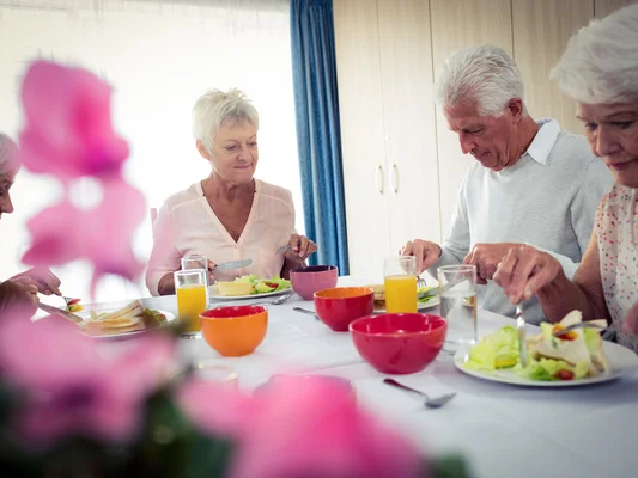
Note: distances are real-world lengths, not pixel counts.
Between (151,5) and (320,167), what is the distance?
1.53 metres

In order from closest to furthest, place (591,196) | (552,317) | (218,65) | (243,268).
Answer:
(552,317) < (591,196) < (243,268) < (218,65)

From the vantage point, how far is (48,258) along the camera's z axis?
202mm

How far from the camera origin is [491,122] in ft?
5.92

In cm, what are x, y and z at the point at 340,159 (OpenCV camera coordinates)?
(16, -58, 428)

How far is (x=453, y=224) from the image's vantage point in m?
2.15

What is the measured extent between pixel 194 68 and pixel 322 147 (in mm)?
1024

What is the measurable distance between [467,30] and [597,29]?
6.74 feet

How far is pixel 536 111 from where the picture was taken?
270 cm

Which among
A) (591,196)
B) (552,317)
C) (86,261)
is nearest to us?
(86,261)

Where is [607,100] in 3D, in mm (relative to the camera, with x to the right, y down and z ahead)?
(545, -261, 1118)

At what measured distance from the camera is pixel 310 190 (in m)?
4.21

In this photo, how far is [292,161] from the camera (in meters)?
4.21

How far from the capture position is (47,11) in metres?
3.43

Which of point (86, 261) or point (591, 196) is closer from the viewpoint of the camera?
point (86, 261)

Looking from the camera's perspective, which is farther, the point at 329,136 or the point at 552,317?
the point at 329,136

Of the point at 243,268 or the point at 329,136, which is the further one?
the point at 329,136

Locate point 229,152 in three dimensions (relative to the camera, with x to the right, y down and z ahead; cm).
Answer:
(-36, -34, 234)

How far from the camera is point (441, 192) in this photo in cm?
329

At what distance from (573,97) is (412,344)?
63cm

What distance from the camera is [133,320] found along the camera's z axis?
134 cm

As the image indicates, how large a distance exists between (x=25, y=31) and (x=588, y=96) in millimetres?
3279

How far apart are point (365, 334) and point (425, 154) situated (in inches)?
101
